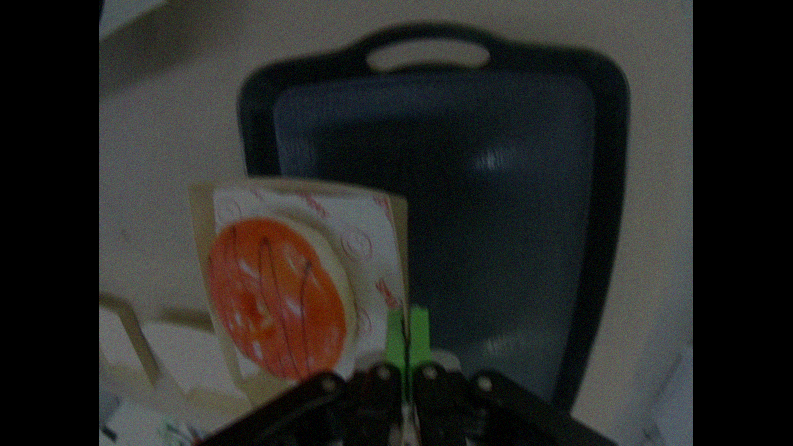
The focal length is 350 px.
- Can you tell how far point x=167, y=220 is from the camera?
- 12.6 inches
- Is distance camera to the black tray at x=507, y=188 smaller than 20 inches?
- yes
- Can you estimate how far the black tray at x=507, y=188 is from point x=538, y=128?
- 2.0 inches
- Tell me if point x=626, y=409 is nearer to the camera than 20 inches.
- yes
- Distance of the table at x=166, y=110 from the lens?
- 10.9 inches
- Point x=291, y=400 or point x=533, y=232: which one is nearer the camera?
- point x=291, y=400
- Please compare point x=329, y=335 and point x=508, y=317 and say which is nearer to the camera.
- point x=329, y=335
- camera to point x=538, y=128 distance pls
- 9.5 inches
